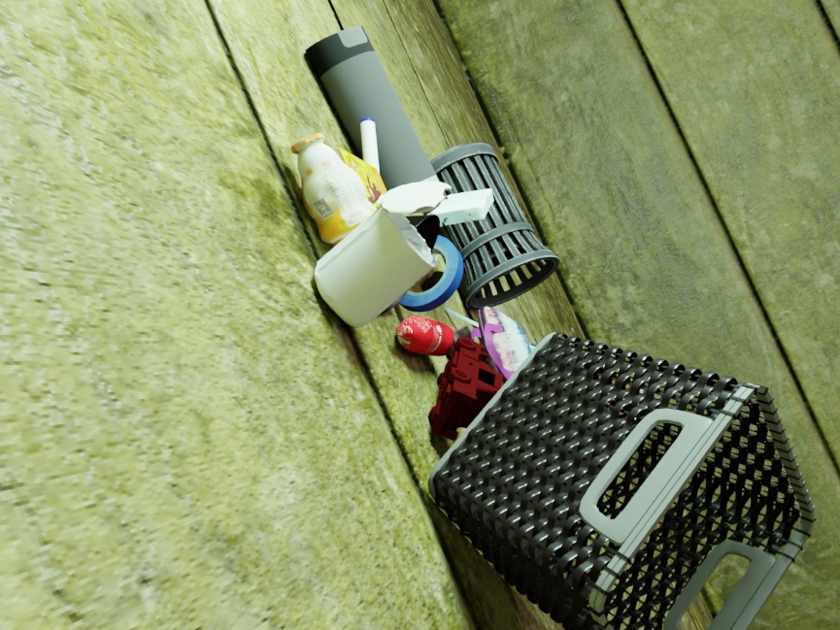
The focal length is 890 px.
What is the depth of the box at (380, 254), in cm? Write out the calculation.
Opposite edges: (328, 306), (449, 186)
Actual span across the line of sight ≈ 15.8 cm
Apparent span = sqrt((449 - 328)^2 + (306 - 186)^2) = 170 px
Distance from the camera = focal length * actual span / apparent span = 890 * 15.8 / 170 = 82.7 cm
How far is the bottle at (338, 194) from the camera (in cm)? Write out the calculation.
Opposite edges: (307, 136), (352, 229)
Actual span across the line of sight ≈ 10.4 cm
Apparent span = sqrt((352 - 307)^2 + (229 - 136)^2) = 103 px
Distance from the camera = focal length * actual span / apparent span = 890 * 10.4 / 103 = 89.9 cm
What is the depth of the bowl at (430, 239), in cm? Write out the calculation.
Opposite edges: (430, 214), (413, 311)
Actual span across the line of sight ≈ 10.6 cm
Apparent span = sqrt((430 - 413)^2 + (311 - 214)^2) = 98 px
Distance from the camera = focal length * actual span / apparent span = 890 * 10.6 / 98 = 96.3 cm
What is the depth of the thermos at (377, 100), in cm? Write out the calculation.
Opposite edges: (332, 34), (410, 182)
Actual span across the line of sight ≈ 22.2 cm
Apparent span = sqrt((410 - 332)^2 + (182 - 34)^2) = 167 px
Distance from the camera = focal length * actual span / apparent span = 890 * 22.2 / 167 = 118.3 cm
